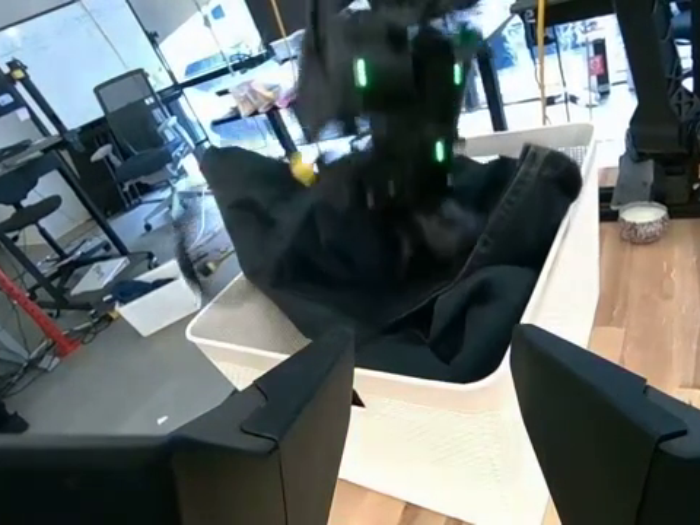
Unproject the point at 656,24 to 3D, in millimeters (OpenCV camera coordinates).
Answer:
(336, -261, 487)

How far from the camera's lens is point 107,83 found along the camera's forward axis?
12.663 ft

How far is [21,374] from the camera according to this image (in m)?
3.008

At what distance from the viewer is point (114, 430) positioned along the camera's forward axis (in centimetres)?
220.5

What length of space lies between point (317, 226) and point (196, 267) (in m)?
3.248

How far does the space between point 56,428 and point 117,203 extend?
7.698 ft

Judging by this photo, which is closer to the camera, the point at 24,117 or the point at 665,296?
the point at 665,296

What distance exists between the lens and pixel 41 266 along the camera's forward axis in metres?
3.990

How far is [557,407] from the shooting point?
79 mm

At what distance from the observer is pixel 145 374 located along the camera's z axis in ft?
8.300

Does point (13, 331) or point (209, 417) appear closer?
point (209, 417)

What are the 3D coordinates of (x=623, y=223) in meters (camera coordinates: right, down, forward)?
(0.392, -0.056, 0.644)

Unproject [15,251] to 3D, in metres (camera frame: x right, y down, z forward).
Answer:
(-2.247, -0.073, 3.344)

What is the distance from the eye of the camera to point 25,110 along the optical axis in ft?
11.215

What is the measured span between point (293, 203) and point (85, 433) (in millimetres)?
2341

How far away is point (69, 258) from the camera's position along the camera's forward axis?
13.149 feet

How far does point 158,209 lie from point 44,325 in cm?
177.1

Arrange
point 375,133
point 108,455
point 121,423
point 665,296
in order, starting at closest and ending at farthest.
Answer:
point 108,455 < point 375,133 < point 665,296 < point 121,423

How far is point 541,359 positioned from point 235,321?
1.358ft

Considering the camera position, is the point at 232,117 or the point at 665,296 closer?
the point at 665,296

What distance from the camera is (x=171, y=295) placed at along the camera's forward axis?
2.820 meters

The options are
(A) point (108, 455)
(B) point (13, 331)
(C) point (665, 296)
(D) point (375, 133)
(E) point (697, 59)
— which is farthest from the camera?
(B) point (13, 331)

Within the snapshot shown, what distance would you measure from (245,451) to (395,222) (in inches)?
13.92
